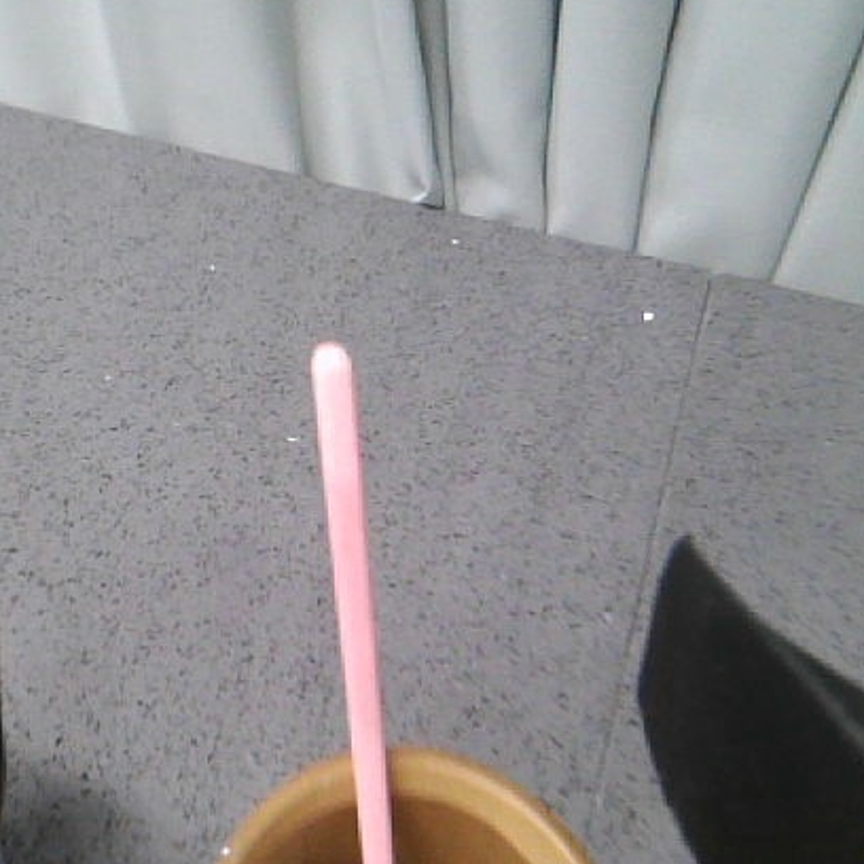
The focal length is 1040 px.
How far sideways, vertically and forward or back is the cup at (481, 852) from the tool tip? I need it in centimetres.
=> right 3.6 cm, down 10.1 cm, forward 7.7 cm
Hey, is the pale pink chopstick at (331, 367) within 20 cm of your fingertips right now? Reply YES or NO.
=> YES
